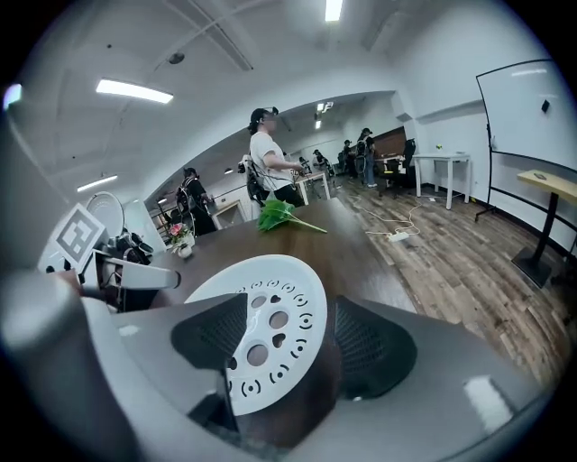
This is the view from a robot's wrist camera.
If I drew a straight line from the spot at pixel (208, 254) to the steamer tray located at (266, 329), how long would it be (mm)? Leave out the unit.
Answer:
408
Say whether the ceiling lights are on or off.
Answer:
The ceiling lights are on.
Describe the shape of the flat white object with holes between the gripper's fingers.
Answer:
A round, flat disc
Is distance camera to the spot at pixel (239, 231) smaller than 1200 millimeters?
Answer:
yep
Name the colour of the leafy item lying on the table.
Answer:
The leafy item is green.
